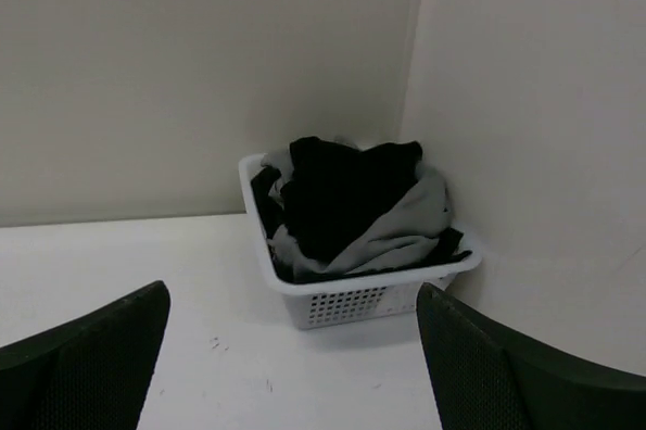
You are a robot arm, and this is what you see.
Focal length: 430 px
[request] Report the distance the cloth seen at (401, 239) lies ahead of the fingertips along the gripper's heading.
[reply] 0.237 meters
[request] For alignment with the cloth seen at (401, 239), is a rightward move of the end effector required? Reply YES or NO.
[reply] YES
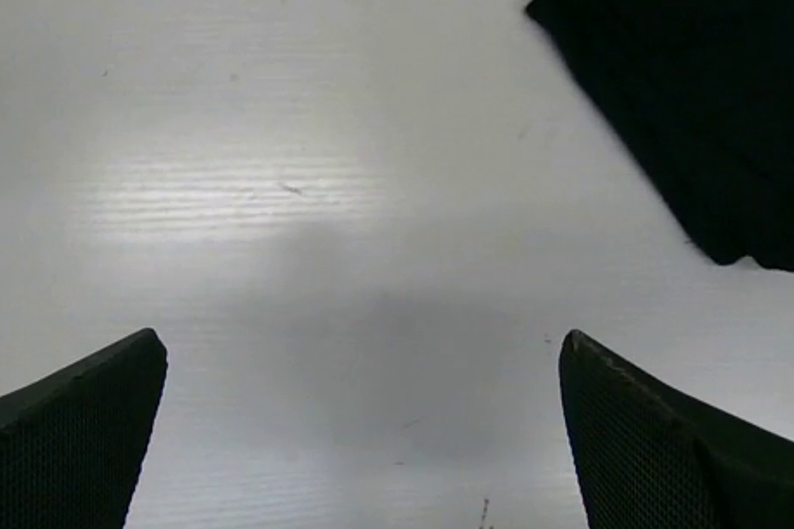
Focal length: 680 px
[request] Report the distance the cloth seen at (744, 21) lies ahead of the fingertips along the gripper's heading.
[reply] 0.226 meters
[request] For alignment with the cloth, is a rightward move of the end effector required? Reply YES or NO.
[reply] YES
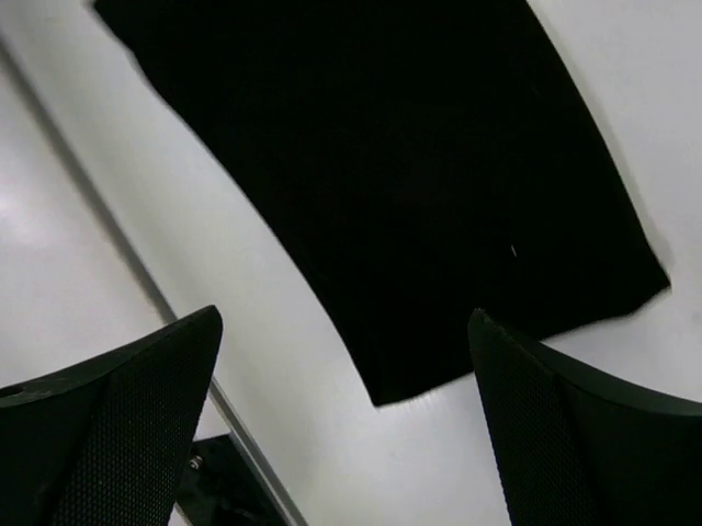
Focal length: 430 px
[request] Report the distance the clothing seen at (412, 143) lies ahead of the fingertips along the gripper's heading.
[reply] 0.128 meters
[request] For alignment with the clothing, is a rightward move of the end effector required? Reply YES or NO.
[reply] YES
